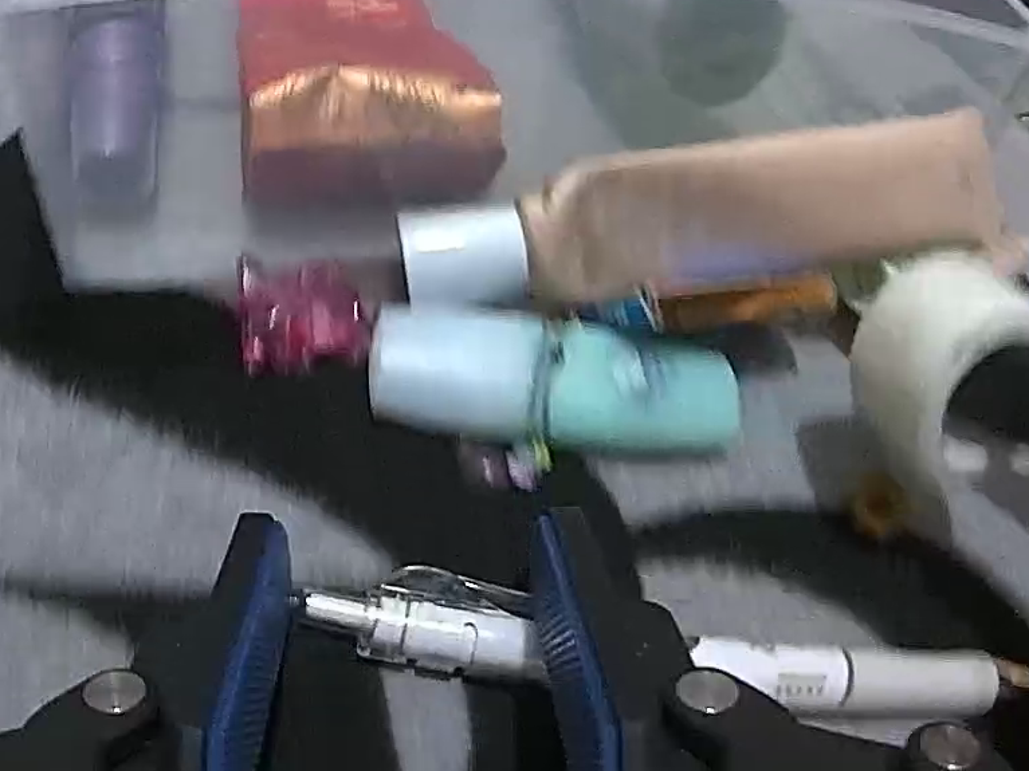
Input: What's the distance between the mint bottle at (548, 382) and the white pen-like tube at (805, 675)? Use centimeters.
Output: 7.0 cm
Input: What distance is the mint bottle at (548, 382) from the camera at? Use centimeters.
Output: 14.6 cm
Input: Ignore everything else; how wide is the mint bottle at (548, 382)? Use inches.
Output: 0.9 in
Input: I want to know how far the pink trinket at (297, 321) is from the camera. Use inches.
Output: 6.0 in
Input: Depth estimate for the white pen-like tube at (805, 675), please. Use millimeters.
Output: 119 mm
